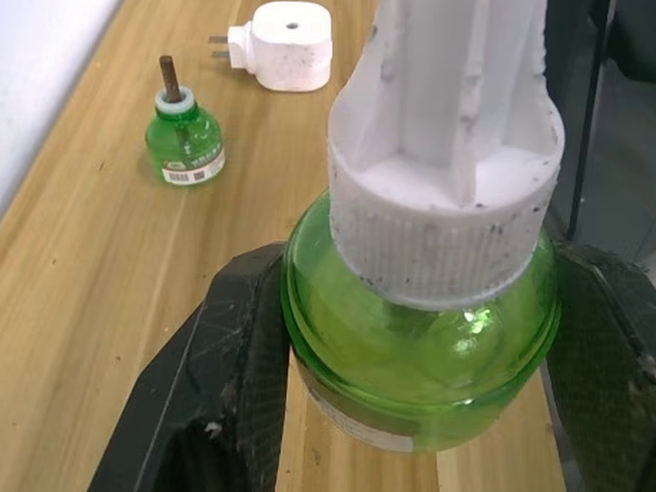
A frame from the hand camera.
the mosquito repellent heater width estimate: 7.6 centimetres.
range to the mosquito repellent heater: 38.5 centimetres.
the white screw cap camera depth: 5.7 centimetres.
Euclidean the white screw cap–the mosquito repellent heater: 34.9 centimetres.
